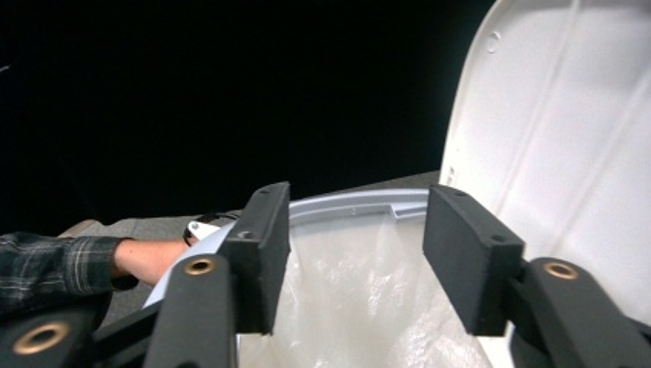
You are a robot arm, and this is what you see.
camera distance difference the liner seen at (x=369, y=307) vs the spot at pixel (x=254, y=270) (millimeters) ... 147
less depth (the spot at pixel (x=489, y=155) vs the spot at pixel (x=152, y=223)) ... spot at pixel (x=489, y=155)
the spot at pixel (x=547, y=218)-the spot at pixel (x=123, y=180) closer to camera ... spot at pixel (x=547, y=218)
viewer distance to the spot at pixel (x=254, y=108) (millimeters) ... 1094
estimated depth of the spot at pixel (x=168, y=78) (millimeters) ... 1009
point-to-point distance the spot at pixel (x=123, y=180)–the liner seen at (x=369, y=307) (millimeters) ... 1220
